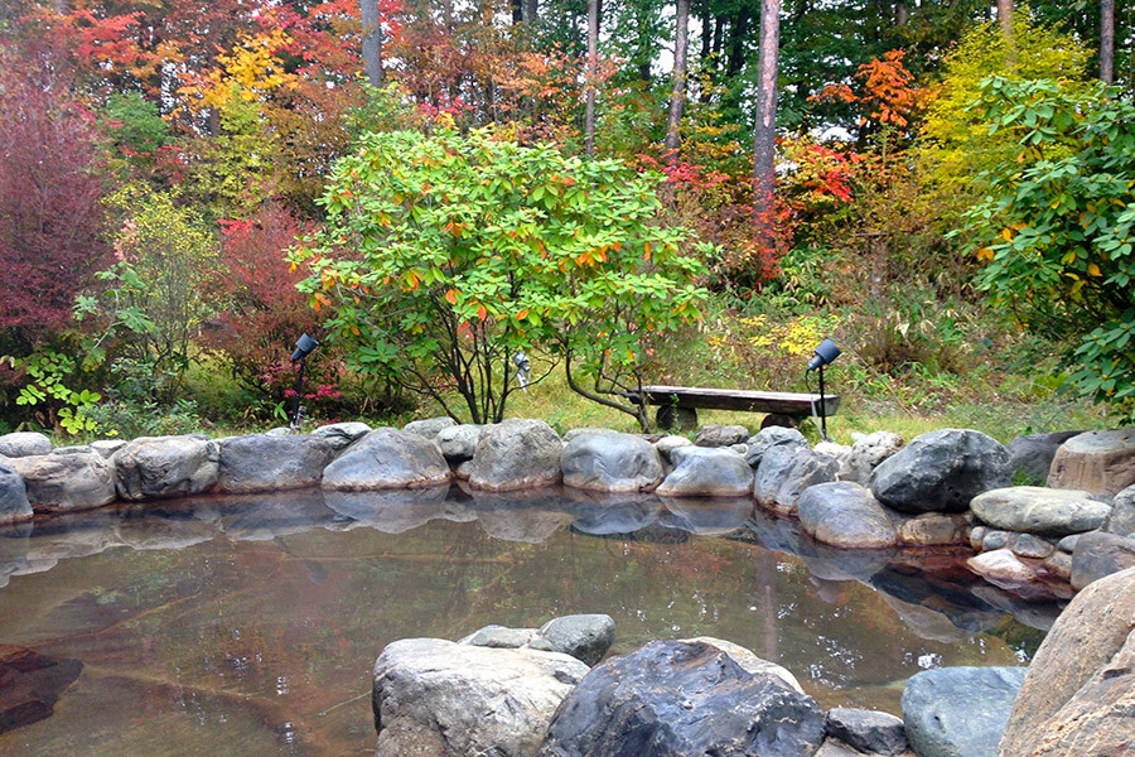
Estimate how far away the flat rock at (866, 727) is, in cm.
271.9
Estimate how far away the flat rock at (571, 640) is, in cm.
373.0
